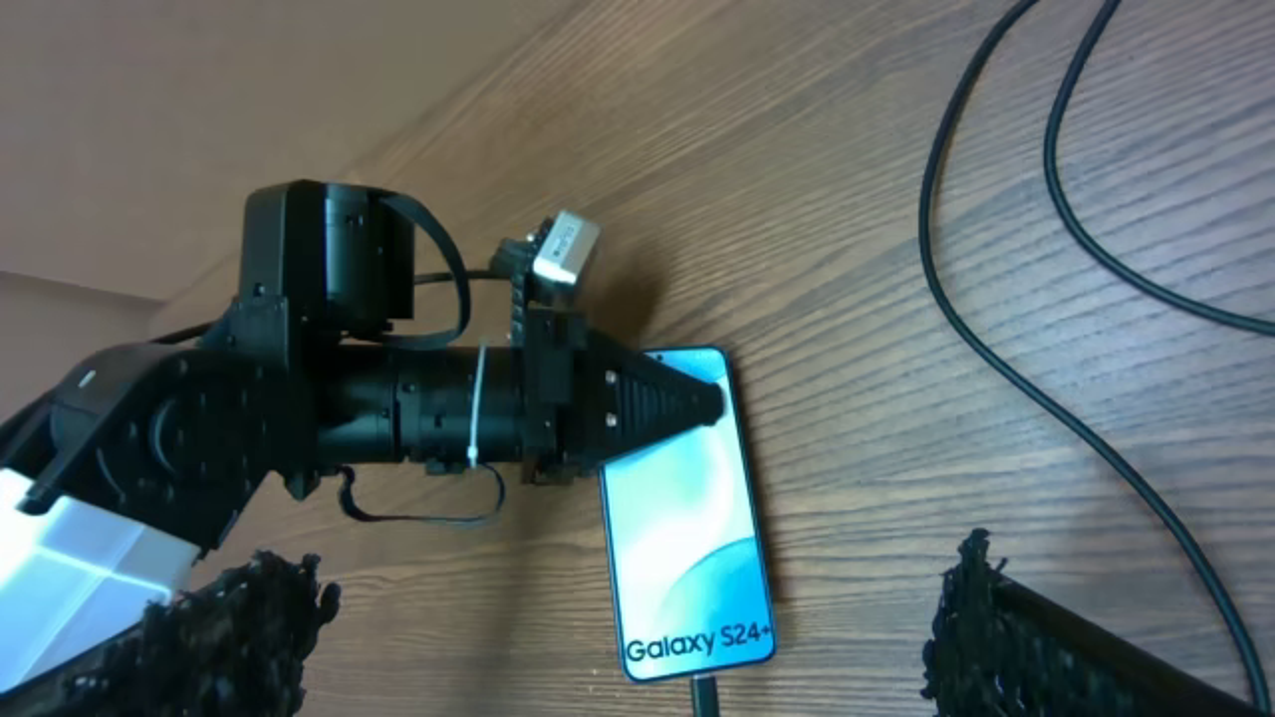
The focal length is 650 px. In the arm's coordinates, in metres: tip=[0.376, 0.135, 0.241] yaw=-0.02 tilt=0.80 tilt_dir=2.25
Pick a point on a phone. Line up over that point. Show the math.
Phone: pixel (680, 510)
Where the gripper would land: (931, 500)
Error right in the picture ≈ -0.105 m
Error up in the picture ≈ -0.006 m
Picture right, in the arm's axes = (cos(yaw), sin(yaw)) = (cos(-0.02), sin(-0.02)) = (1.000, -0.020)
Picture up, in the arm's axes = (-sin(yaw), cos(yaw)) = (0.020, 1.000)
Move = error right * picture right + error up * picture up = -0.105 * (1.000, -0.020) + (-0.006) * (0.020, 1.000) = (-0.105, -0.004) m
New position = tip + move = (0.376, 0.135) + (-0.105, -0.004) = (0.271, 0.131) m
Distance to move = sqrt((-0.105)^2 + (-0.004)^2) = 0.105 m
Lined up already (within 0.02 m)? 0.105 >= 0.02, so no
